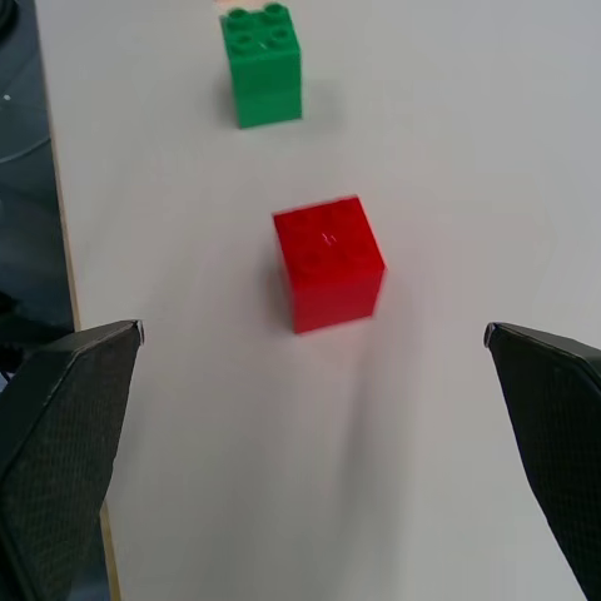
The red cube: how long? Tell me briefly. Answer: 42 mm end to end.
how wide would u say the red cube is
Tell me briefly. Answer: Around 30 mm, I'd say.
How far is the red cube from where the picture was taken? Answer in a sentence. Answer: It's about 151 mm away.
